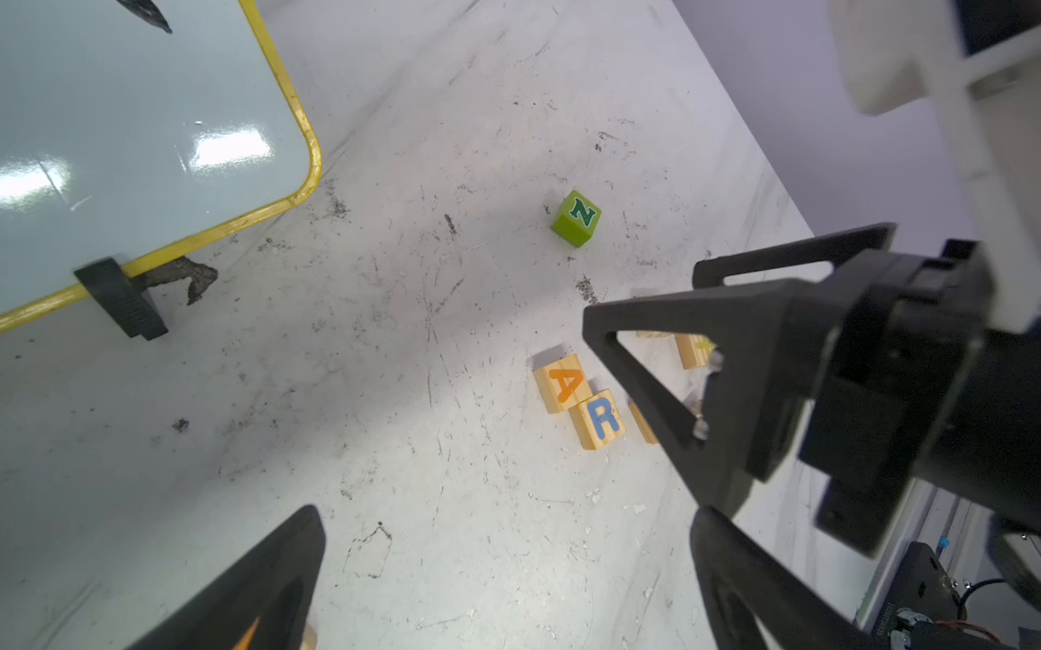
How far should the jaws open to grab the block @ (561, 382), in mm? Answer: roughly 32 mm
What does the green cube @ (576, 222) measure across, in mm? Answer: roughly 32 mm
Can you tell me whether the green cube @ (576, 222) or the block @ (561, 382) is closer to the camera? Answer: the block
